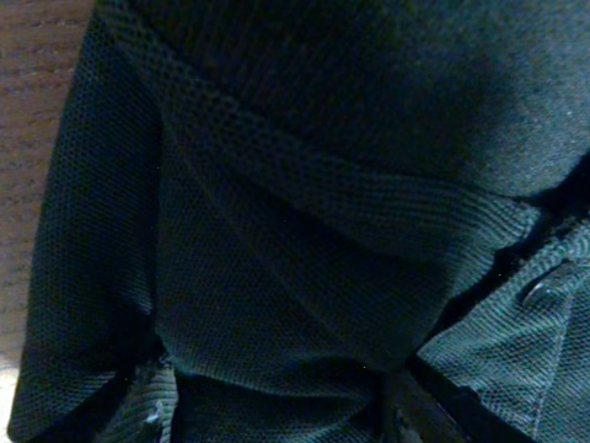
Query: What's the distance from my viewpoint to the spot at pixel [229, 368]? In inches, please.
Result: 3 inches
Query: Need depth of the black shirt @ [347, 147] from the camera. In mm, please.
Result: 67 millimeters
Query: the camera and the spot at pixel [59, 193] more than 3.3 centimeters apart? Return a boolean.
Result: True
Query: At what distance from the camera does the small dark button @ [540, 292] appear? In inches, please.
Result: 4 inches
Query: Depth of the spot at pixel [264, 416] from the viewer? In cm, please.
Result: 9 centimeters
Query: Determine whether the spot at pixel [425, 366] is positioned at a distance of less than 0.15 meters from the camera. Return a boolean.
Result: True
